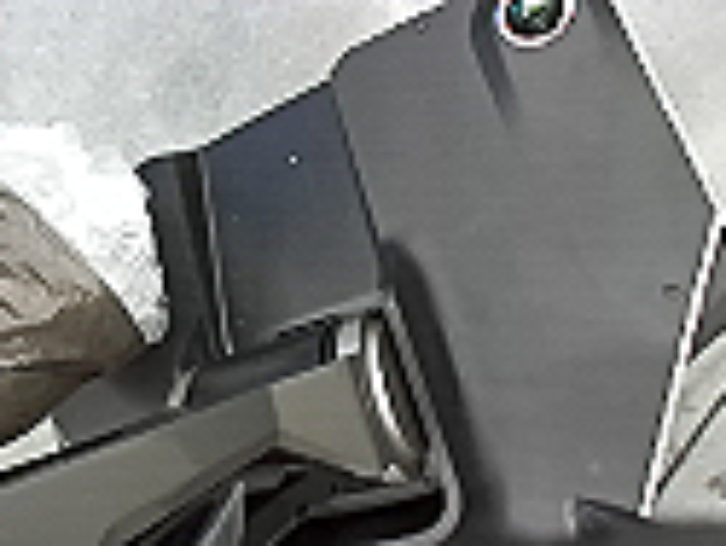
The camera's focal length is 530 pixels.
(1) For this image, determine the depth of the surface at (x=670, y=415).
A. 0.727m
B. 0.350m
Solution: B
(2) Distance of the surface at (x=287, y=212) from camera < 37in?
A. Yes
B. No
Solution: A
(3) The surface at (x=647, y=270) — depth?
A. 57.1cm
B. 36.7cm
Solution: B
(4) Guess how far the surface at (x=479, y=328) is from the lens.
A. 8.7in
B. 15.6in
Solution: B
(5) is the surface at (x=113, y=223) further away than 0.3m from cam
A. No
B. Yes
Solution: B
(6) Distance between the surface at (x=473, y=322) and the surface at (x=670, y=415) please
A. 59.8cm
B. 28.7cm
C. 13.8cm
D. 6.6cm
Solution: C
